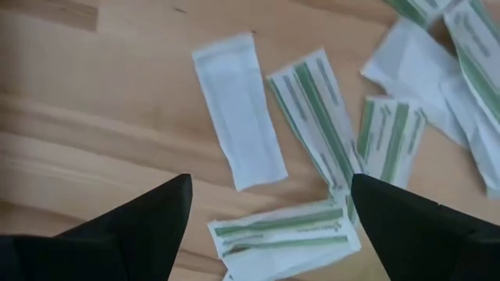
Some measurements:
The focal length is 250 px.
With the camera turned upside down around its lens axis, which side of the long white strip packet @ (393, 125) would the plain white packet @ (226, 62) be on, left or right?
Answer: right
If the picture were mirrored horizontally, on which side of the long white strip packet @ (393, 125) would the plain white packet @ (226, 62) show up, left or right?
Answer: right
